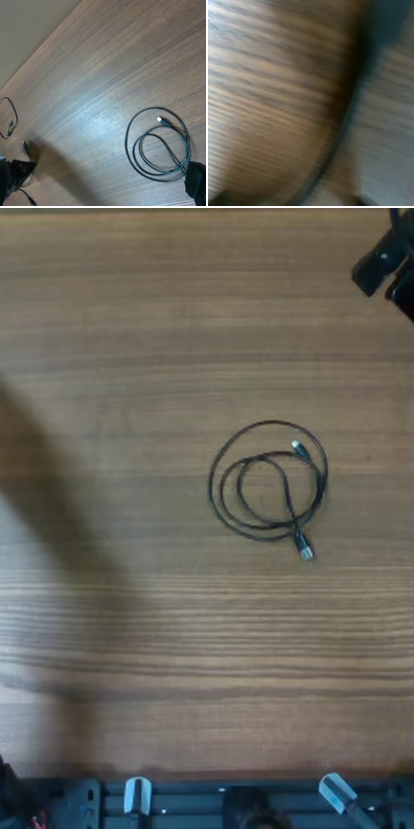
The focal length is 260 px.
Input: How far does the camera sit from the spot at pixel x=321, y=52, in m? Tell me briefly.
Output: That's 0.076m.
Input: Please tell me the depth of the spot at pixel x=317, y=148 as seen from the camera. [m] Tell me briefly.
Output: Depth: 0.088m.
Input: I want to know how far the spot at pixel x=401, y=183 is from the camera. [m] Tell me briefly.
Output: Close to 0.097m.
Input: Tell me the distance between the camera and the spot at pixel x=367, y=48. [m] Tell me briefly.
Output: I'd say 0.077m.
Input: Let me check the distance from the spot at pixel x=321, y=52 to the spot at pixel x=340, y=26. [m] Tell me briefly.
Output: Somewhere around 0.009m.
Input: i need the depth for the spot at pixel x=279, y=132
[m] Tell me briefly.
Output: It's 0.084m away.
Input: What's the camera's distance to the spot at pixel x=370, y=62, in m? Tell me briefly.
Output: It's roughly 0.078m from the lens.
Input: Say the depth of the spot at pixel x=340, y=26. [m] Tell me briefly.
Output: 0.074m from the camera.
